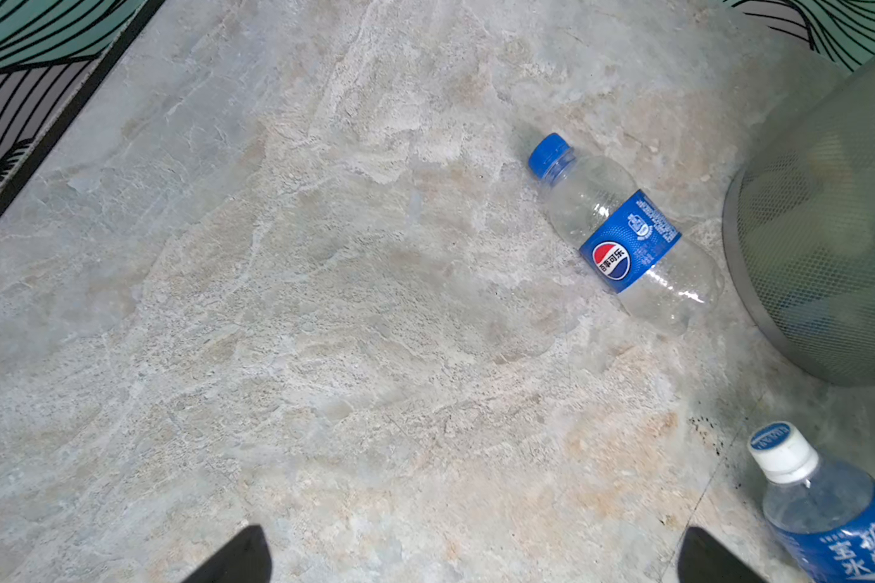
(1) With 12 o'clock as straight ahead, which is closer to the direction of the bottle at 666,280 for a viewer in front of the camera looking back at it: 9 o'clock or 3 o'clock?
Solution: 9 o'clock
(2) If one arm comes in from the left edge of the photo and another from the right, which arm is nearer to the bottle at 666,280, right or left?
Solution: right
